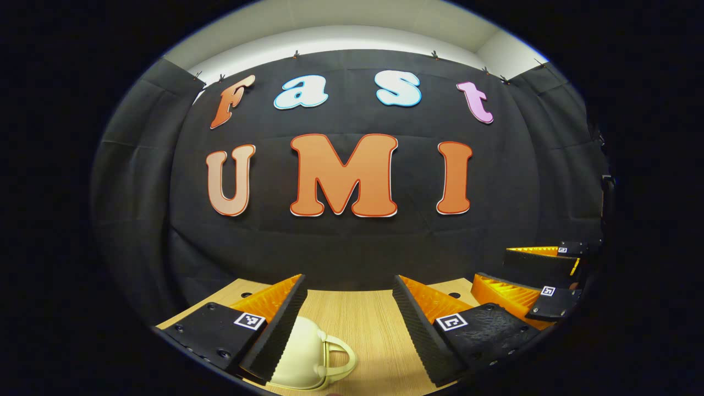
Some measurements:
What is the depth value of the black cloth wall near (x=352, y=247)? Approximately 0.640 m.
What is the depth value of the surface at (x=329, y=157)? Approximately 0.578 m.
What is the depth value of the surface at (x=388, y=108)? Approximately 0.577 m.
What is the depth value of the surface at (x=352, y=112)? Approximately 0.589 m.
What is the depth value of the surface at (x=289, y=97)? Approximately 0.579 m.
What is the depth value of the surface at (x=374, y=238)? Approximately 0.633 m.
